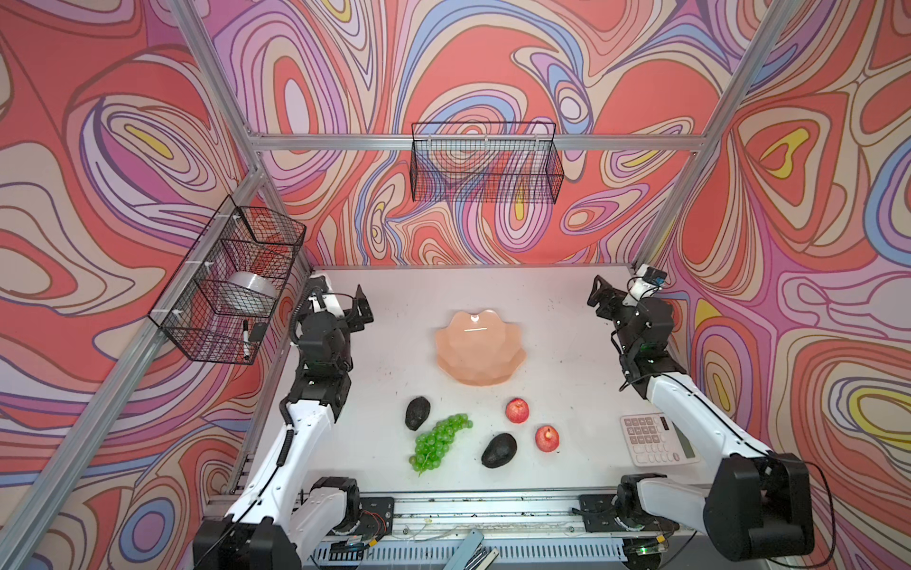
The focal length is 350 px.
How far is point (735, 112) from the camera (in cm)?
85.6
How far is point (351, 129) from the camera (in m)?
0.916
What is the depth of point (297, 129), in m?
0.917
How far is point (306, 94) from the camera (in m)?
0.849
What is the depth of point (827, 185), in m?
0.633
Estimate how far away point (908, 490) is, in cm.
52.3
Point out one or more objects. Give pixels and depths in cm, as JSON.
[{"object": "green grape bunch", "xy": [431, 446], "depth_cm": 79.8}, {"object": "white tape roll", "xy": [244, 292], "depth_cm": 70.9}, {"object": "pink faceted fruit bowl", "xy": [482, 348], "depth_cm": 100.5}, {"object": "teal tool at front", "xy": [470, 554], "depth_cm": 67.7}]
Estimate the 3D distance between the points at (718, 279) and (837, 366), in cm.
33.0
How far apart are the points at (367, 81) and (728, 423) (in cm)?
98.0
